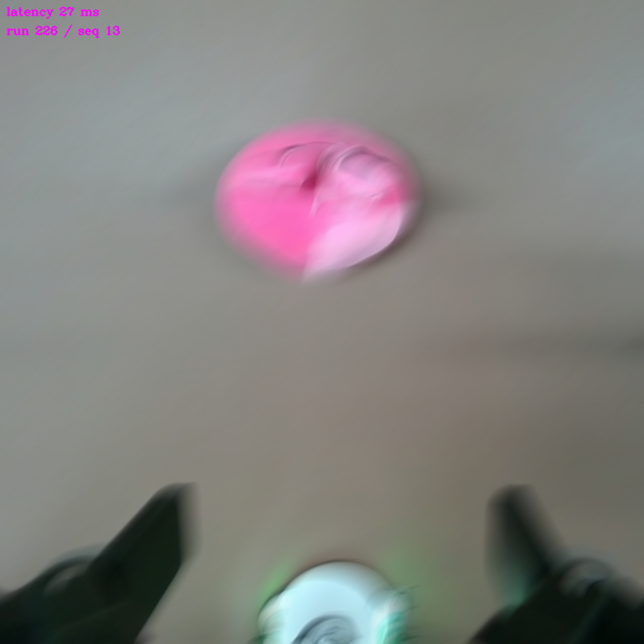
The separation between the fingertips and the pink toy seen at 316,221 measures 0.34 m.
